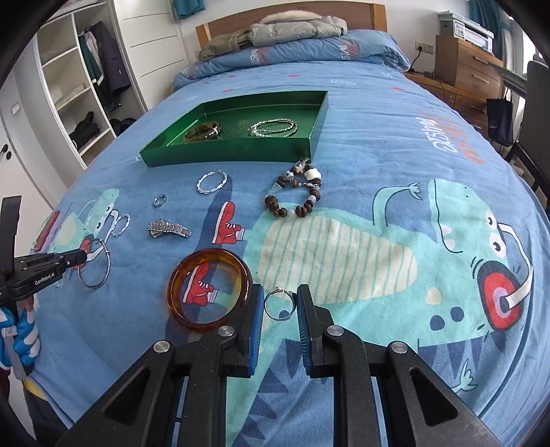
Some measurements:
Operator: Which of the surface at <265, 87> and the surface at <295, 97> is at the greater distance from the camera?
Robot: The surface at <265, 87>
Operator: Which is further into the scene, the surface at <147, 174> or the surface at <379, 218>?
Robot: The surface at <147, 174>
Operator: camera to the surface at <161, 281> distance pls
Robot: 18.0 cm
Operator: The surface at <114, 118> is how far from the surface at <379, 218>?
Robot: 204.3 cm
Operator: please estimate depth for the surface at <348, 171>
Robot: 22.5 cm
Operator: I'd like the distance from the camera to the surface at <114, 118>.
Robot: 117.7 cm
